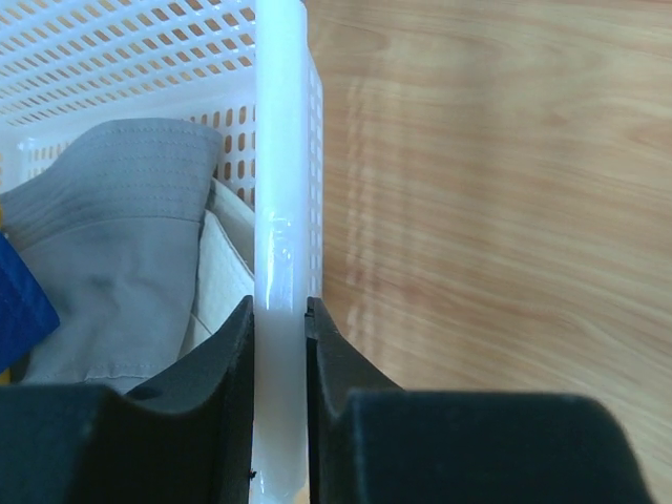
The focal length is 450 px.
[request] If someone looks at a mirrored copy of this photo, which side, right or left, should they search for the basket at [0, 74]?
[reply] right
[request] To get the basket at [0, 74] out of the picture by the longest sideways route, do I slide it left or right?
[reply] right
